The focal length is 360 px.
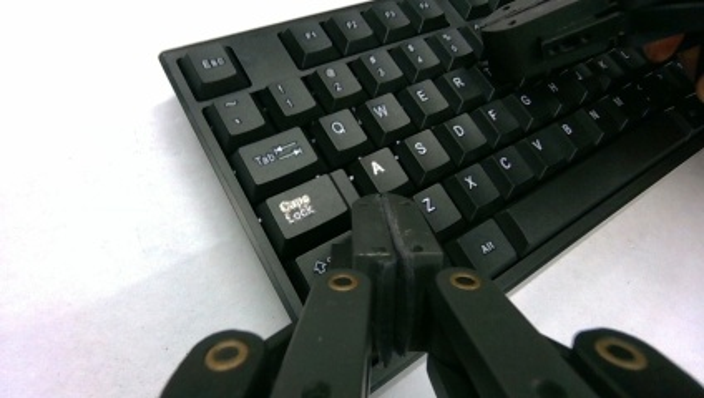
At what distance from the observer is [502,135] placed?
138 millimetres

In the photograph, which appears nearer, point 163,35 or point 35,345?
point 35,345

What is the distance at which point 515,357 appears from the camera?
0.05 m

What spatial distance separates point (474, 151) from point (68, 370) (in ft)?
0.47

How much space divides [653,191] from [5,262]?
0.838ft

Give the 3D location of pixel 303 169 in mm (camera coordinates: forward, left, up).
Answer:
(115, 16, 9)

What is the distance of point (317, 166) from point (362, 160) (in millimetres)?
15

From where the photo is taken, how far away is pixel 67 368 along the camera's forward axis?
0.317 ft

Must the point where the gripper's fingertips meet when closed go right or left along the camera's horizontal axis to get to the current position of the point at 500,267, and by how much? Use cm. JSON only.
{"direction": "right", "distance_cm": 3.9}

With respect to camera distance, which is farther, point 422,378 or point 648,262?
point 648,262

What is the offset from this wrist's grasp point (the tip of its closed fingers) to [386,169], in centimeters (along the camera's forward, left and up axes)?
(0.7, -0.2, 1.7)

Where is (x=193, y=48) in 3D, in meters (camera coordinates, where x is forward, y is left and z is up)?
(0.125, 0.056, 0.053)

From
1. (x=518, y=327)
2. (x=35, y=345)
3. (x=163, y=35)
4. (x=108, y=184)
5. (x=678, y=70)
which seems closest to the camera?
(x=518, y=327)

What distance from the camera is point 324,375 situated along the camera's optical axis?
0.05 m

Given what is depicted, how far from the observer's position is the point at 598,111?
15.6 cm

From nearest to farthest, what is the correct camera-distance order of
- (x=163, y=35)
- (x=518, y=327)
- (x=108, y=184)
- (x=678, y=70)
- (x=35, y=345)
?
(x=518, y=327) < (x=35, y=345) < (x=108, y=184) < (x=163, y=35) < (x=678, y=70)

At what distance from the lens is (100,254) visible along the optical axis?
11.0 cm

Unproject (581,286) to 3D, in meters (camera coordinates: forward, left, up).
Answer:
(0.141, -0.091, -0.034)

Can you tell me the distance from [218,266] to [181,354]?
0.03 metres

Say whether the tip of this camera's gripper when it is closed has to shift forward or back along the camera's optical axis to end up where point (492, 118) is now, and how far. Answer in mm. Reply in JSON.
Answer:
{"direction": "forward", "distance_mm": 27}

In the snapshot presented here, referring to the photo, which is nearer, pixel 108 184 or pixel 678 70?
pixel 108 184

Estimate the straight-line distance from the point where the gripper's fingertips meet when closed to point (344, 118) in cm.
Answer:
3.9

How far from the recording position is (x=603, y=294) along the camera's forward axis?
0.466 feet

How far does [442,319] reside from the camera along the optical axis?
0.209 feet

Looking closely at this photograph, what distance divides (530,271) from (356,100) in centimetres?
8.6

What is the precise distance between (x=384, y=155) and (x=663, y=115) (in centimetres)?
14.3

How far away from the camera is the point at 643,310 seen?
142 millimetres
